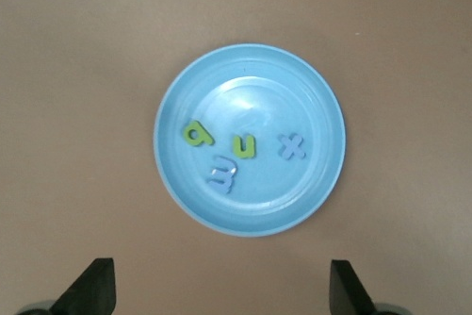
Operator: I'd like the distance from the camera to the blue cross-shaped letter near x=291, y=142.
[A] 9.7 inches [B] 6.1 inches [C] 15.4 inches
Robot: C
Operator: Give your best guess for how wide the blue plate is.
[A] 15.5 inches [B] 7.9 inches
Robot: B
